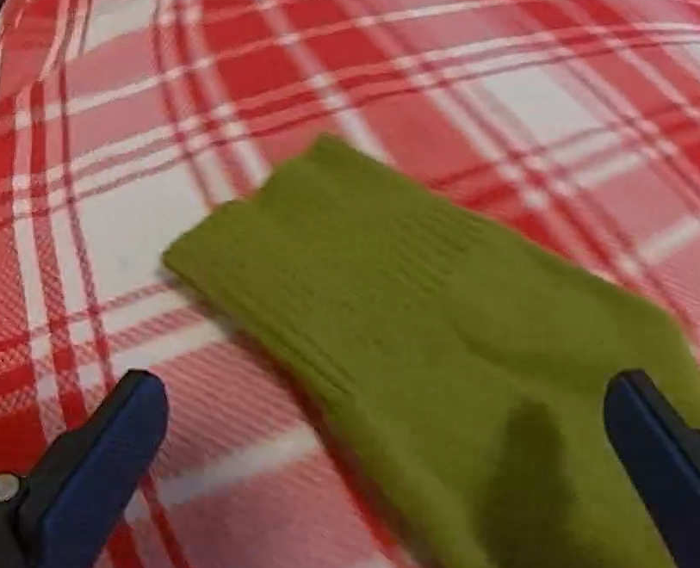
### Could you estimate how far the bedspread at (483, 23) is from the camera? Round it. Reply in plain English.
Maybe 23 centimeters.

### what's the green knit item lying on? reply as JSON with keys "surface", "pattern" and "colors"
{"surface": "cloth", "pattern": "plaid", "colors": ["red", "white", "pink"]}

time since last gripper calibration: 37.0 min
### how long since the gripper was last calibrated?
37.0 min

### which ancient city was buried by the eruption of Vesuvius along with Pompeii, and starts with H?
Herculaneum

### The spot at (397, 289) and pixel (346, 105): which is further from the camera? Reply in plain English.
That would be pixel (346, 105).

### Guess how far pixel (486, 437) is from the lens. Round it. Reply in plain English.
Roughly 12 centimeters.

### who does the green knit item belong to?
Can't tell who owns it from a photo.

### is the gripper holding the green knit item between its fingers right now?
No, the fingers are open and the item is lying flat.

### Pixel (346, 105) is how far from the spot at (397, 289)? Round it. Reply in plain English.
About 9 centimeters.

